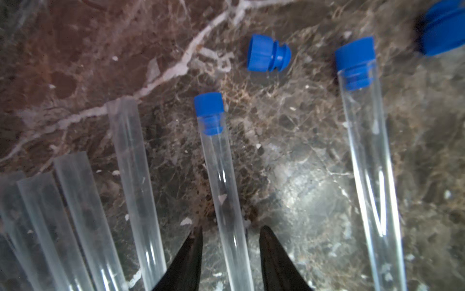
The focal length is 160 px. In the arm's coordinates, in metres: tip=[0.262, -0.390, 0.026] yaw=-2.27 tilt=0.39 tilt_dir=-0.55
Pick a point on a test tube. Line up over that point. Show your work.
Test tube: at (224, 191)
Where the gripper would land: (229, 224)
Error right in the image ≈ -0.004 m
Error up in the image ≈ 0.020 m
Image right, in the arm's axes = (cos(yaw), sin(yaw)) = (cos(-2.27), sin(-2.27)) = (-0.644, -0.765)
Image up, in the arm's axes = (-sin(yaw), cos(yaw)) = (0.765, -0.644)
Move = error right · image right + error up · image up = -0.004 · (-0.644, -0.765) + 0.020 · (0.765, -0.644) = (0.018, -0.010) m
Goal = tip + move = (0.262, -0.390) + (0.018, -0.010) = (0.280, -0.400) m
Length of the move = √(0.018² + (-0.010)²) = 0.021 m
Already lined up (within 0.02 m)? 0.021 ≥ 0.02, so no
